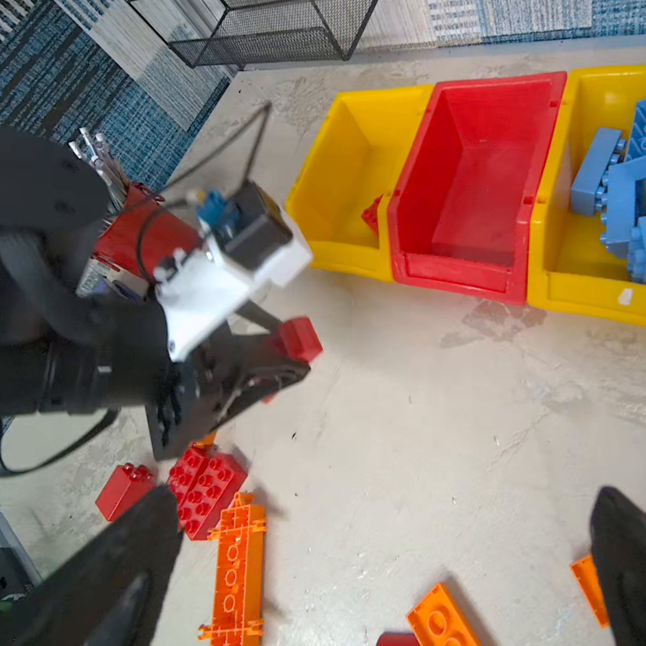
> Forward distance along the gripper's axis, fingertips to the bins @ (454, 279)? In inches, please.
10.3 inches
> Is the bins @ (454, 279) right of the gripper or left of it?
Right
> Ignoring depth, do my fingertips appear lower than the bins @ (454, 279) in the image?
Yes
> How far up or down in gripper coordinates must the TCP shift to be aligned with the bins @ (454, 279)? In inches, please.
2.9 inches down
